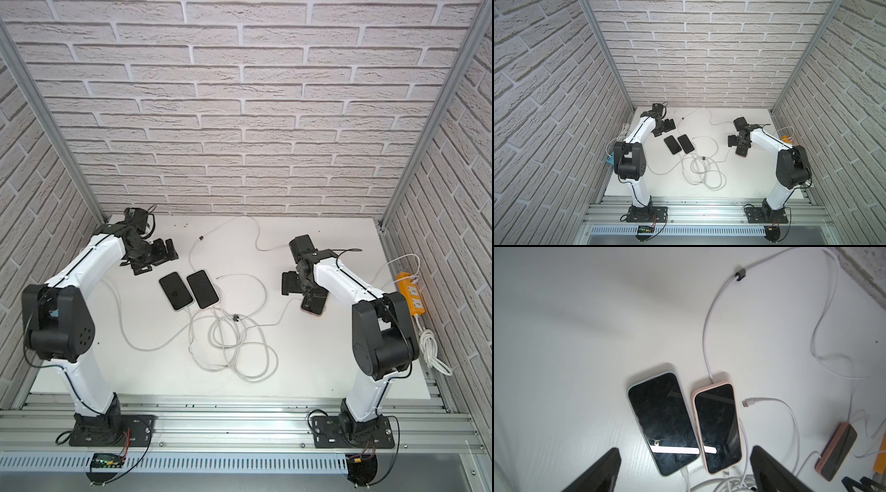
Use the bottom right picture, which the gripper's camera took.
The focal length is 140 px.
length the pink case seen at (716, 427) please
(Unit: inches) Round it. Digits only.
6
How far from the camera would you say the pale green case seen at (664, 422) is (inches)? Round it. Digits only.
8
